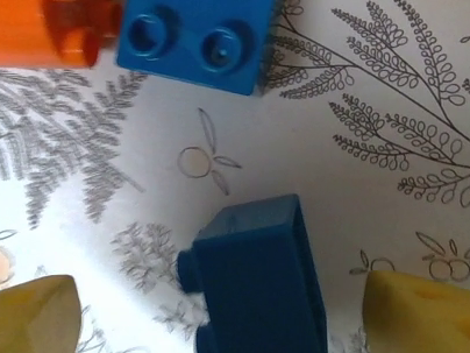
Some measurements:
distance, fingertips to the dark blue brick near 260,313:
1.3 cm.
